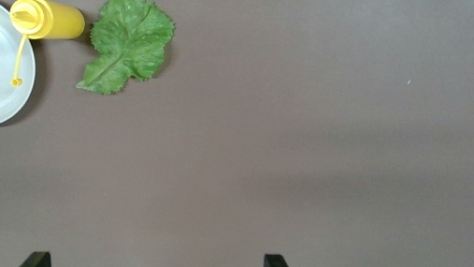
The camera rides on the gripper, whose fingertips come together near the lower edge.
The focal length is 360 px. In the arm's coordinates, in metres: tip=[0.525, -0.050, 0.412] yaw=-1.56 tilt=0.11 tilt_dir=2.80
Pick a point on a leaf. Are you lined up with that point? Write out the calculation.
Leaf: pixel (131, 33)
Going straight down, the gripper lands at: (184, 112)
Error right in the picture ≈ -0.075 m
Error up in the picture ≈ 0.121 m
Picture right, in the arm's axes = (cos(yaw), sin(yaw)) = (cos(-1.56), sin(-1.56)) = (0.011, -1.000)
Picture up, in the arm's axes = (-sin(yaw), cos(yaw)) = (1.000, 0.011)
Move = error right × picture right + error up × picture up = -0.075 × (0.011, -1.000) + 0.121 × (1.000, 0.011) = (0.120, 0.076) m
New position = tip + move = (0.525, -0.050) + (0.120, 0.076) = (0.645, 0.026) m
Distance to move = √(0.120² + 0.076²) = 0.142 m
Lined up (within 0.02 m)? 0.142 ≥ 0.02, so no
